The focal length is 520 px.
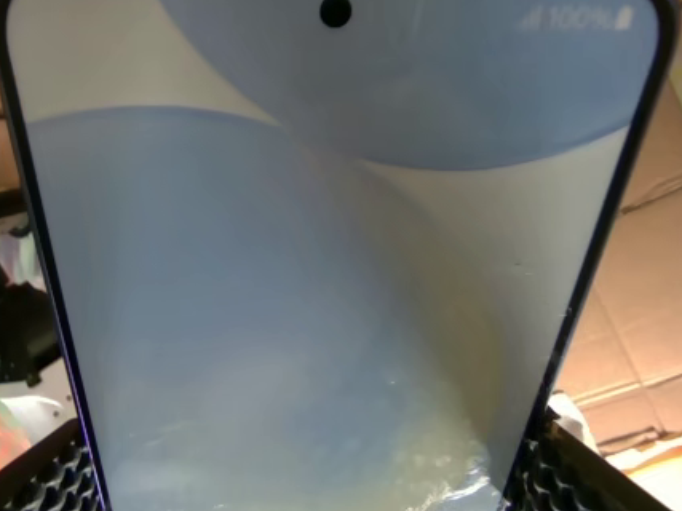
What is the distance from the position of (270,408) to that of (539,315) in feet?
0.138

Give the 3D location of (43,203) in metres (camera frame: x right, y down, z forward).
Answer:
(-0.038, -0.007, 0.062)

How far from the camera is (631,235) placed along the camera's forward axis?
2.982 ft

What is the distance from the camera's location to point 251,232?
6.6 centimetres

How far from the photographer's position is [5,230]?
487mm

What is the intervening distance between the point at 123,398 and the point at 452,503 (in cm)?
6.0

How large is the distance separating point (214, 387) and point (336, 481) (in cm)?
2.9

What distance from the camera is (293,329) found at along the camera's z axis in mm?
74

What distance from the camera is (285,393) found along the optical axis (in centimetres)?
8.0

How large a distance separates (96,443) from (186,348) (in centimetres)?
2.5

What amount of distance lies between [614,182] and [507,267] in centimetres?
1.6

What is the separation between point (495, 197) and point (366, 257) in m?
0.018

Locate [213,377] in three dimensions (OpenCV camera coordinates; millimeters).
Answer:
(-20, 19, 77)

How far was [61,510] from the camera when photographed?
0.245 ft

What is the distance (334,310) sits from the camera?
73 mm

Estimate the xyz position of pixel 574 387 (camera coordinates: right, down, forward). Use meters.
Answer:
(0.421, 0.241, 0.992)

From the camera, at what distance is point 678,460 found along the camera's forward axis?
1.001 m

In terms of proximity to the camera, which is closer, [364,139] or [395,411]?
[364,139]

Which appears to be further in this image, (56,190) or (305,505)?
(305,505)

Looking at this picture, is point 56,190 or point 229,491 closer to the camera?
point 56,190

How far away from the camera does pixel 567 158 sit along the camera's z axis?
0.065m
